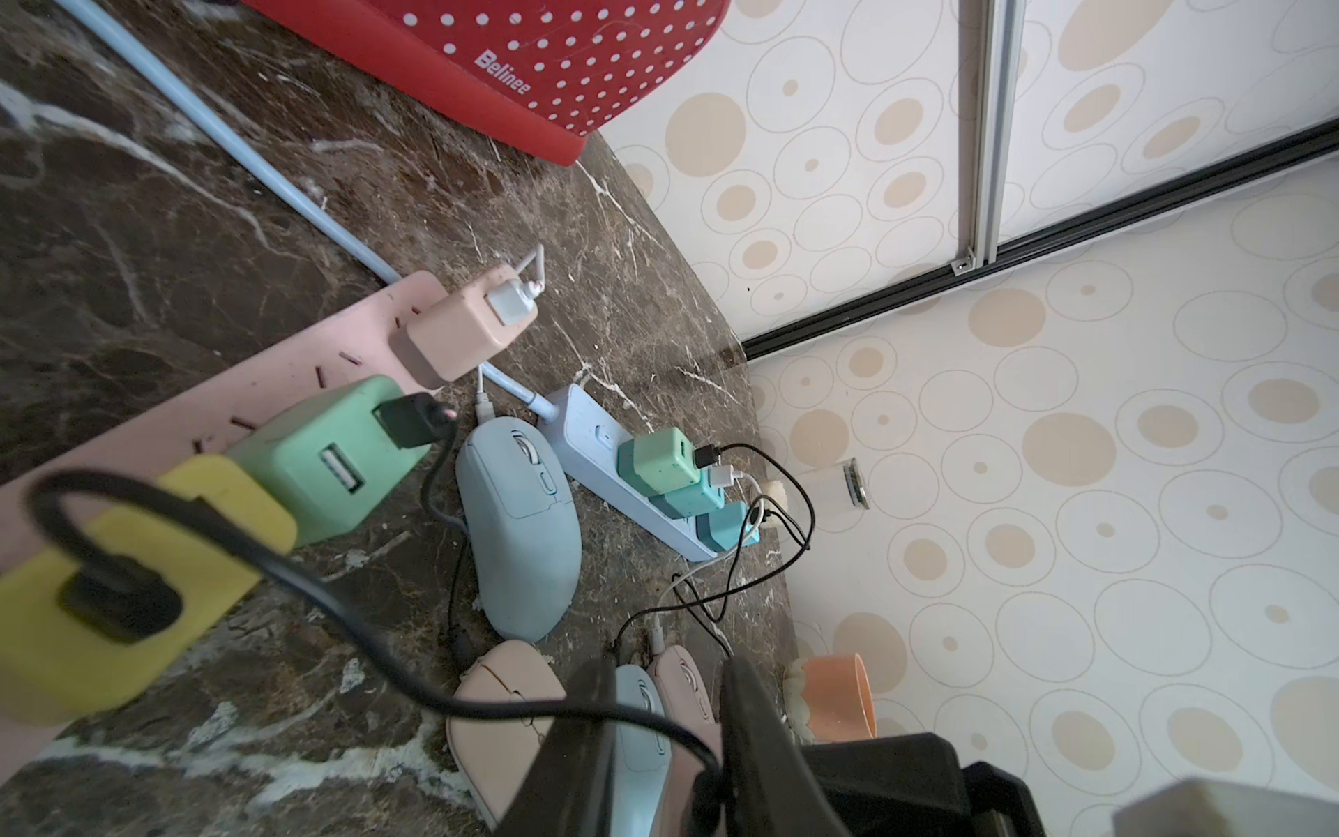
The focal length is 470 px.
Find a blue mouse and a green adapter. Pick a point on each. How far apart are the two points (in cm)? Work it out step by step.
Blue mouse: at (509, 472), depth ≈ 23.1 cm
Green adapter: at (323, 457), depth ≈ 11.4 cm
Difference across the image ≈ 1.7 cm
Depth difference = 23.1 − 11.4 = 11.7 cm
Straight-line distance = √(difference across the image² + depth difference²) = √(1.7² + 11.7²) = 11.8 cm
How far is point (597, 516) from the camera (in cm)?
33.8
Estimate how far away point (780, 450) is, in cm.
89.5
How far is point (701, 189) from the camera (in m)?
0.671
